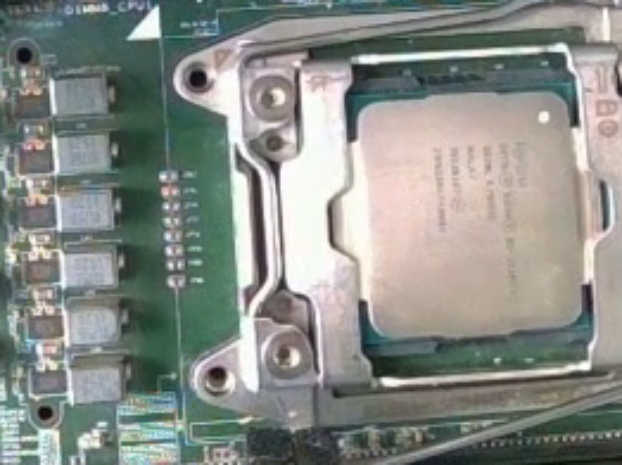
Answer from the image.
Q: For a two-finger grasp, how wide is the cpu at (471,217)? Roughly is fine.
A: Approximately 4 cm.
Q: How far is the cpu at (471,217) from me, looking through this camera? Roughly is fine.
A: 17 cm.
